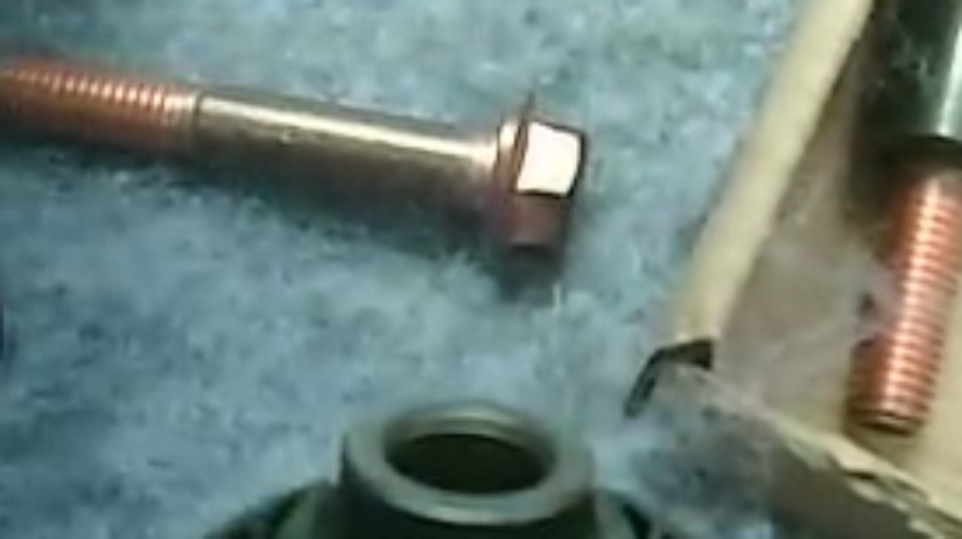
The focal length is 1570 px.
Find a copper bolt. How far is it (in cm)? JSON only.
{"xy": [508, 176], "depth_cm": 17.7}
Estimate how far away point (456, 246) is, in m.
0.189
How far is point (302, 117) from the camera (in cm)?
18.4
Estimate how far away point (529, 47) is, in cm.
19.7
